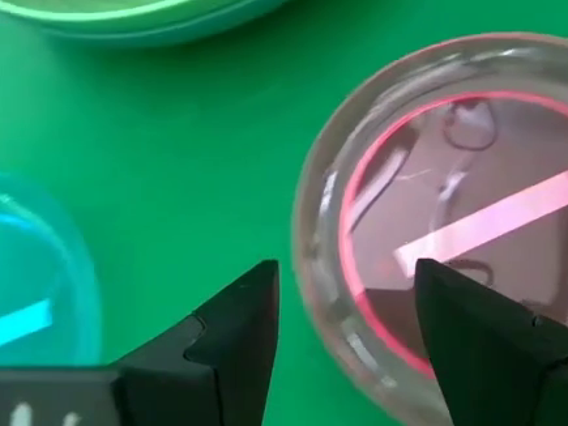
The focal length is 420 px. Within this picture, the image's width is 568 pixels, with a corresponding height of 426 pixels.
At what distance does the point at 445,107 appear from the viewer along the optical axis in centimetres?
17.3

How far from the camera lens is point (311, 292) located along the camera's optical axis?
0.545ft

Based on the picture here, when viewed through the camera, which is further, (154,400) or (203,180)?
(203,180)

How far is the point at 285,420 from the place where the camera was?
16.0 centimetres

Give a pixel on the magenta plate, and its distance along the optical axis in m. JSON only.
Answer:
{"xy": [499, 220], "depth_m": 0.159}

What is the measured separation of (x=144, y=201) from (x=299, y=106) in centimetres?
8.2

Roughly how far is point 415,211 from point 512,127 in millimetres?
53

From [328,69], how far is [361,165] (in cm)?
5.1

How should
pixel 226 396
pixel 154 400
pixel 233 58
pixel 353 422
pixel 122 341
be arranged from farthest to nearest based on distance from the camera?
pixel 233 58, pixel 122 341, pixel 353 422, pixel 226 396, pixel 154 400

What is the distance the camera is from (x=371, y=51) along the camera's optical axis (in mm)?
190

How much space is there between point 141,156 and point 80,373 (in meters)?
0.177

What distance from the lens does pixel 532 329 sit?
0.066 meters

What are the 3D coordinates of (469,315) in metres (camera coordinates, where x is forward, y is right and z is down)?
(0.075, 0.034, 0.019)

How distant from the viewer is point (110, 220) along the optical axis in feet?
0.639

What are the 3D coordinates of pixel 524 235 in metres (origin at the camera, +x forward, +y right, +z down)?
(0.156, 0.092, 0.009)

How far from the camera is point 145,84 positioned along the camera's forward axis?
21.2 centimetres

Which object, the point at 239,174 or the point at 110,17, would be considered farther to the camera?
the point at 239,174

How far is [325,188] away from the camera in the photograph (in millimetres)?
173
